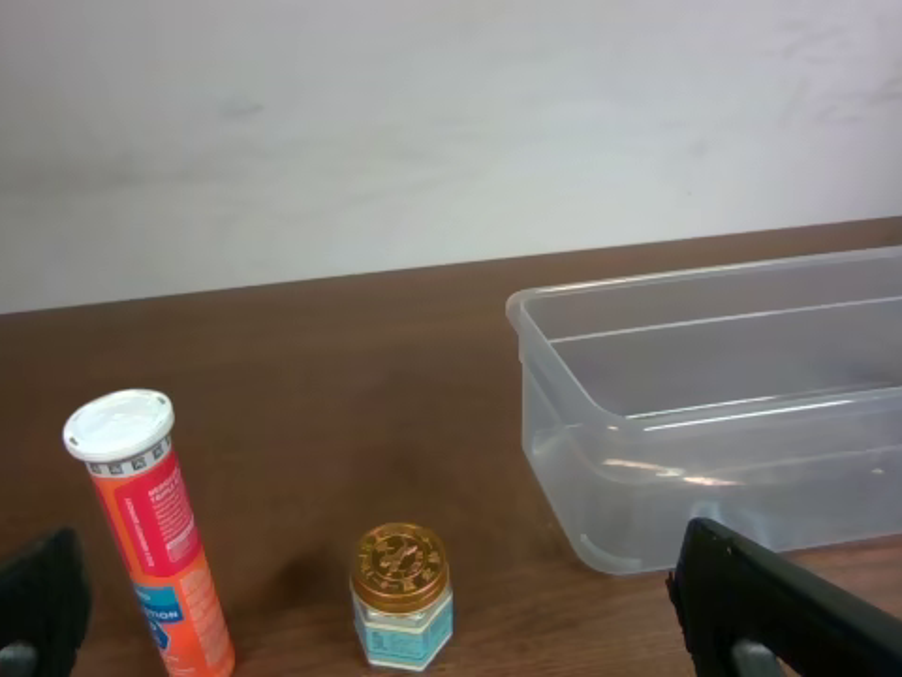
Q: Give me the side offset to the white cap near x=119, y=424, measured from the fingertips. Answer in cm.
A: Left by 8.6 cm.
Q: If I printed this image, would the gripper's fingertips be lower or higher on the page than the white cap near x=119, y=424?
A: Lower.
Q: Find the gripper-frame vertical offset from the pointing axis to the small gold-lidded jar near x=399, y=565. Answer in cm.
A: Down by 11.5 cm.
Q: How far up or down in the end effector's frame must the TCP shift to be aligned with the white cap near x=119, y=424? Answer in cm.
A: Down by 3.9 cm.
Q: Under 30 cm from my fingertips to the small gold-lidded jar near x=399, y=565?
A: Yes.
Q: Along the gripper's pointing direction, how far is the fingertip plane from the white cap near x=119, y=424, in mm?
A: Around 94 mm.
